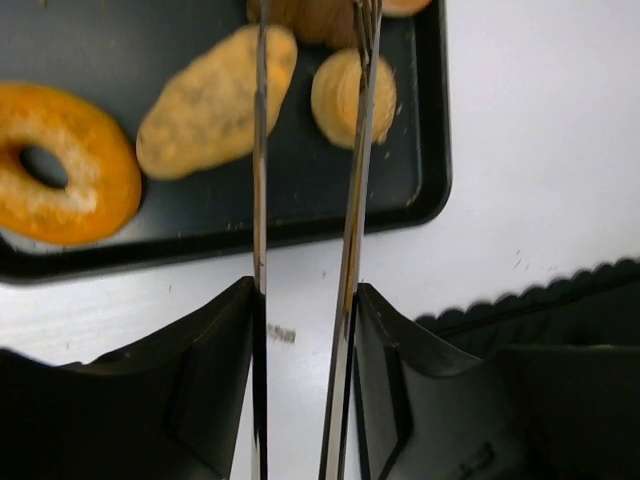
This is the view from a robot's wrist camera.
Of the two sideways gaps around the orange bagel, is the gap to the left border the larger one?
no
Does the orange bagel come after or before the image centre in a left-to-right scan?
before
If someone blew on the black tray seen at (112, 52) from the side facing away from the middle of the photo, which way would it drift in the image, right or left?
right
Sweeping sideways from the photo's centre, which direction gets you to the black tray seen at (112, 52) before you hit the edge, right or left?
left
